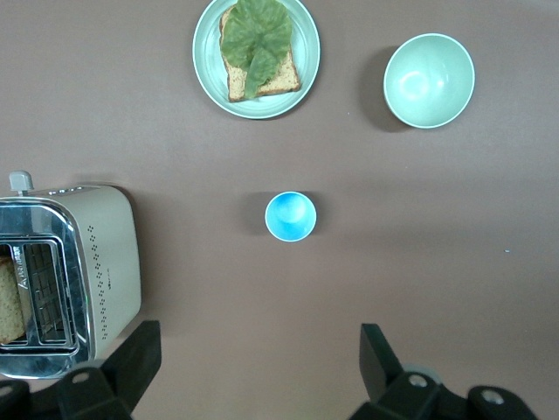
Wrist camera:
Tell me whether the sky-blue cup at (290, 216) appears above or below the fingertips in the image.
The sky-blue cup at (290, 216) appears above the fingertips in the image.
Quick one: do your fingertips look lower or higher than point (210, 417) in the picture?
The fingertips are higher in the picture.
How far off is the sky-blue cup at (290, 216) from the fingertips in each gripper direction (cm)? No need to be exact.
Move 2 cm right, 2 cm up and 43 cm forward.
